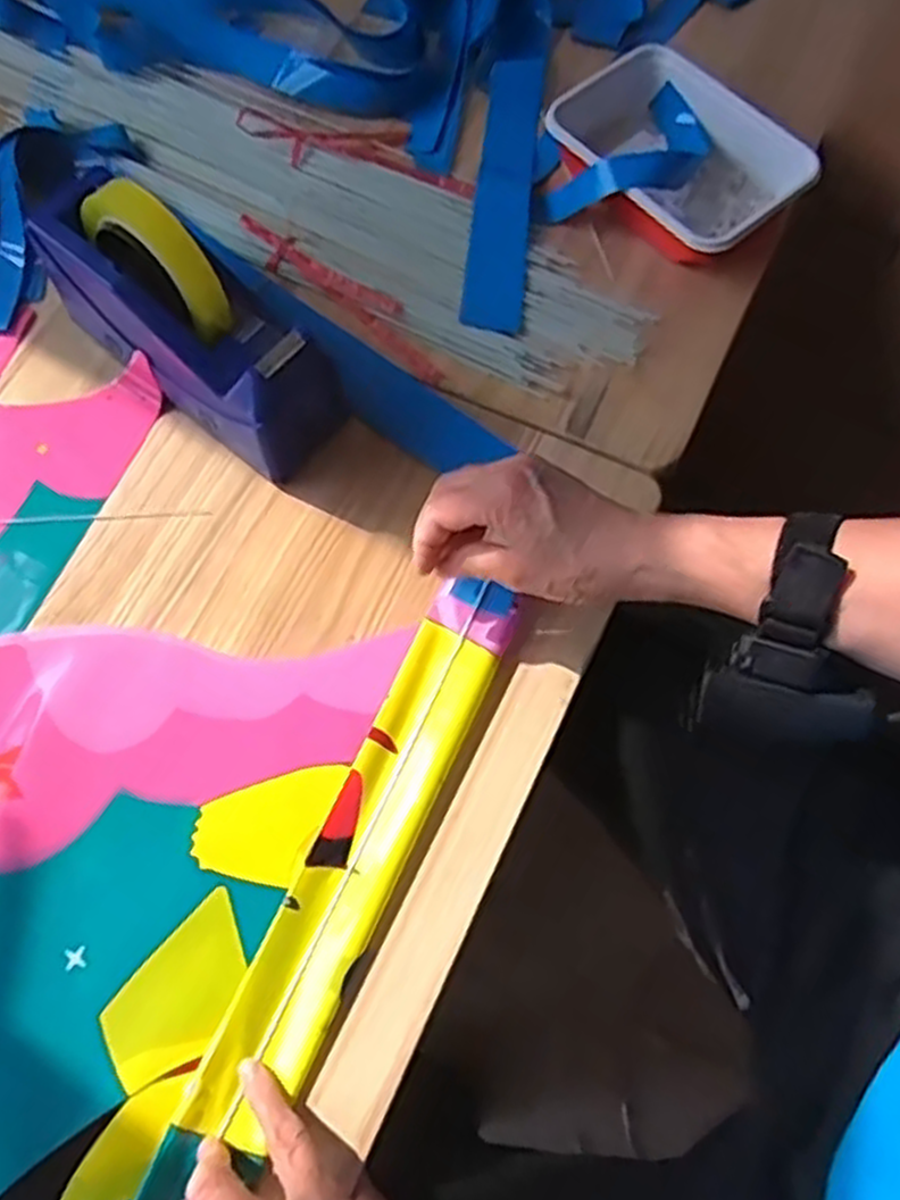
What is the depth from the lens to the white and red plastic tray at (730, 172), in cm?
62.3
